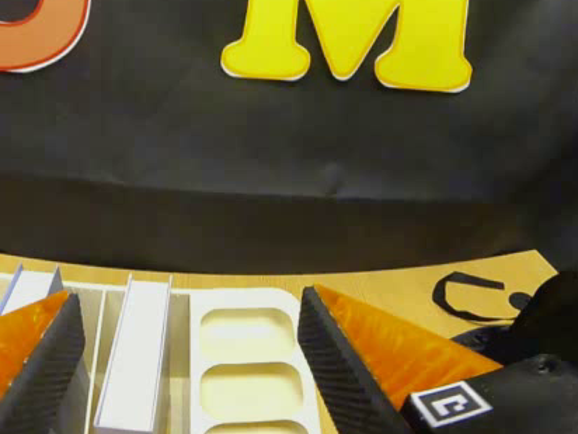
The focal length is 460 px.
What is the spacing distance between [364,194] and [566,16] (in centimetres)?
43.2

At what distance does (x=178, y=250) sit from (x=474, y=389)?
59.1 cm

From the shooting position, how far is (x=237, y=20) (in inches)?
18.36

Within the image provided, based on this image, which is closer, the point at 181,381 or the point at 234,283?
the point at 181,381

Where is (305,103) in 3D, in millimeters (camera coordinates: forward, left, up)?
(540, -22, 157)

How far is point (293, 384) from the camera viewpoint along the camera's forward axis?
380mm

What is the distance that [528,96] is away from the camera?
1.948 ft

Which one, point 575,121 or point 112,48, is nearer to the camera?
point 112,48

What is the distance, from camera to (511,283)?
2.449 ft

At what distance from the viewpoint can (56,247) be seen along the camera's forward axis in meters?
0.605

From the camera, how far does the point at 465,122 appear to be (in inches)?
24.03

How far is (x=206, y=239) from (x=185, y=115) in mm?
212

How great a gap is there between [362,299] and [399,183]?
0.206 m

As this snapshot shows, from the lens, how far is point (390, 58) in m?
0.522

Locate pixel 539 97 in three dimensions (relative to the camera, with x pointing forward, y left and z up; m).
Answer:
(0.594, -0.394, 0.173)

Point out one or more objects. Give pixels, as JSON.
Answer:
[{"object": "cream bookshelf", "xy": [236, 384]}]

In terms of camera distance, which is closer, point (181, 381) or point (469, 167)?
point (181, 381)

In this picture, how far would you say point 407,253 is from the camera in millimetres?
736
